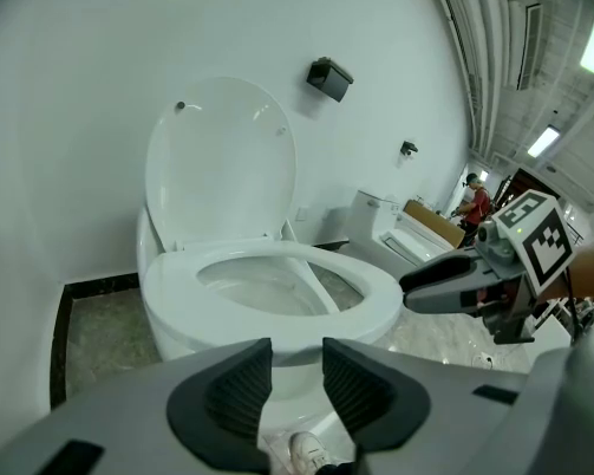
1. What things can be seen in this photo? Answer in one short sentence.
There are two toilets, dark holders on a white wall, a second gripper with black and white markers, a person in red, and a white shoe.
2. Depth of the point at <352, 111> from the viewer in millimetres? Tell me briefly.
The point at <352, 111> sits 877 millimeters from the camera.
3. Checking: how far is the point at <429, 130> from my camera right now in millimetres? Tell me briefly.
Seen from the camera, the point at <429, 130> lies at a depth of 1483 millimeters.
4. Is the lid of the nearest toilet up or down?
Up
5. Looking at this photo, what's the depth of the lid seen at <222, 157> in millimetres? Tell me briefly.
From the viewpoint of this photo, the lid seen at <222, 157> is 386 millimeters away.
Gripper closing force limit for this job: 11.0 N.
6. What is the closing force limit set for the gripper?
11.0 N
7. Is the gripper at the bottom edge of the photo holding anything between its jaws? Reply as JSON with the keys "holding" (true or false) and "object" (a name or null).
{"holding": false, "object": null}
